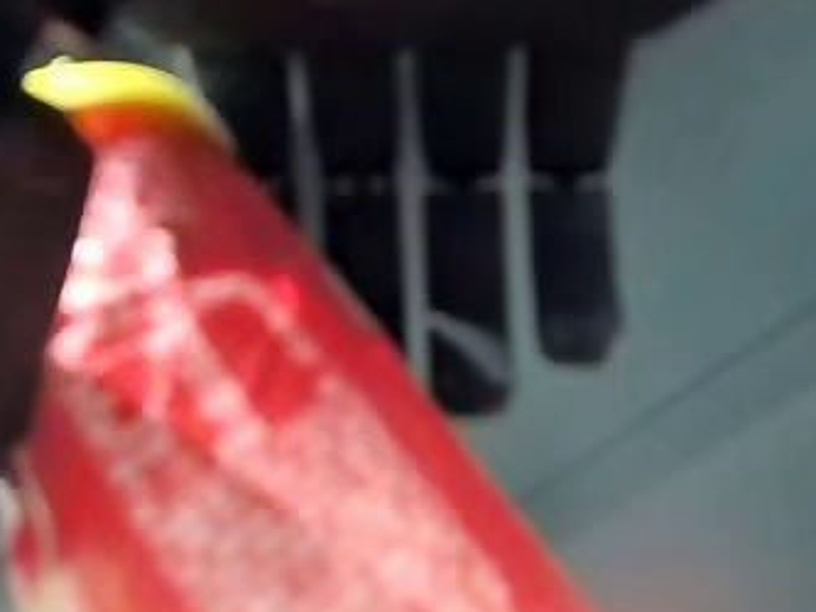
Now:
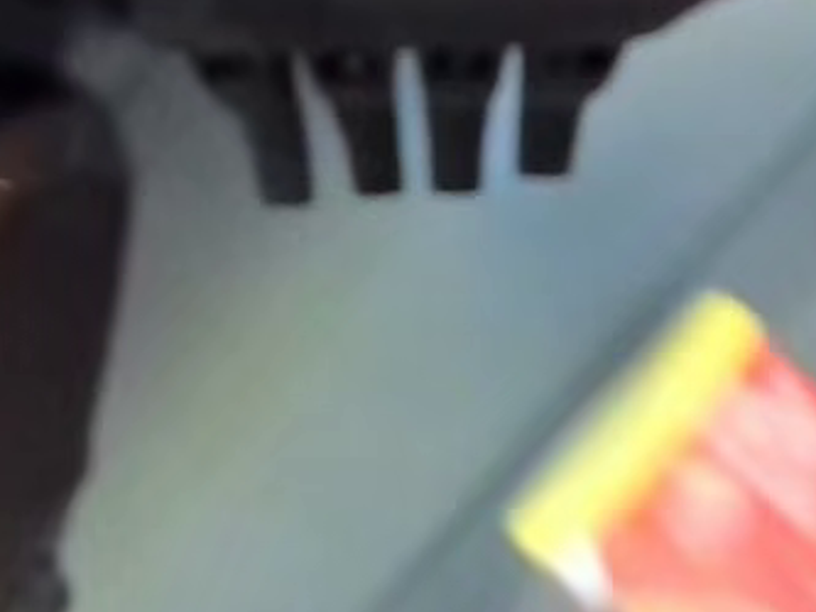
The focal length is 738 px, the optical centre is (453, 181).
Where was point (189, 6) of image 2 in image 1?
on the gripper
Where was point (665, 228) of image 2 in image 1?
[665, 385]
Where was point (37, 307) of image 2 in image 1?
on the gripper
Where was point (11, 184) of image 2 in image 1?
on the gripper
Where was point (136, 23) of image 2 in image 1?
on the gripper
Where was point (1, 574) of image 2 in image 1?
on the gripper
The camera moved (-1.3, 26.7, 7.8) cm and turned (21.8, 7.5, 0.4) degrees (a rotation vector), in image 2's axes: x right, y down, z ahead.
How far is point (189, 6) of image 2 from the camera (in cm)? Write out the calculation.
In image 1: it moves with the camera, so can't triangulate
Depth by eye ≈ 6.7 cm
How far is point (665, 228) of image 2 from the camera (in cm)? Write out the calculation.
In image 1: (665, 385)
Lens distortion: small
Without the rotation = (665, 385) rotated by (-21.8, -7.5, -0.4) degrees = (598, 727)
Parallax in y = 727 - 228 = 499 px
Pixels from centre = 727 - 181 = 546 px
Depth = (focal length × move down - pixels from centre × move ahead) / parallax = (738 × 26.7 - 546 × 7.8) / 499 = (19704.6 - 4258.8) / 499 = 15445.8 / 499 = 31.0 cm
